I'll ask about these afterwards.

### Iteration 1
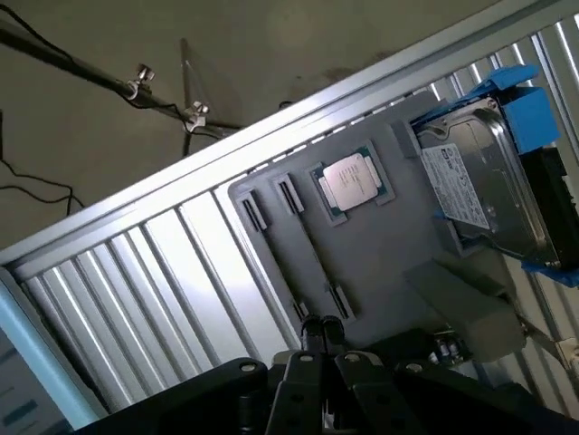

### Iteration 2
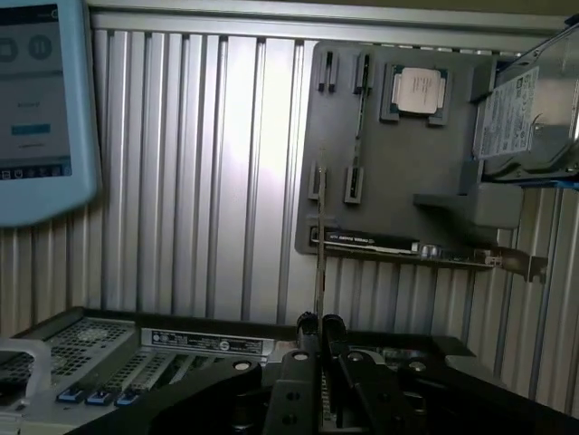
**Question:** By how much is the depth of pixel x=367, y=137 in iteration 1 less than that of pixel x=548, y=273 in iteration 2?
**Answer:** 2.2 in

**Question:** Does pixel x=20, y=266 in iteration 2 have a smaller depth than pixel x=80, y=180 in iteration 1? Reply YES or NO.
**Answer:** YES

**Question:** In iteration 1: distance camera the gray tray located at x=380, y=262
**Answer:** Roughly 13.1 in

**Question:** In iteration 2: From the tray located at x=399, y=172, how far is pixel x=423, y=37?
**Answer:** Roughly 5.4 in

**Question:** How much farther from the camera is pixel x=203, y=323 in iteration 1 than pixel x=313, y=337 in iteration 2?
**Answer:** 9.0 in

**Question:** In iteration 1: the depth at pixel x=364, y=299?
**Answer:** Roughly 13.3 in

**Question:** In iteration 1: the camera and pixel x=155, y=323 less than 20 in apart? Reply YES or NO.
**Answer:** YES

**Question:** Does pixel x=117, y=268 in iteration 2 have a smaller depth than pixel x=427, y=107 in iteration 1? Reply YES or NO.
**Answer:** NO

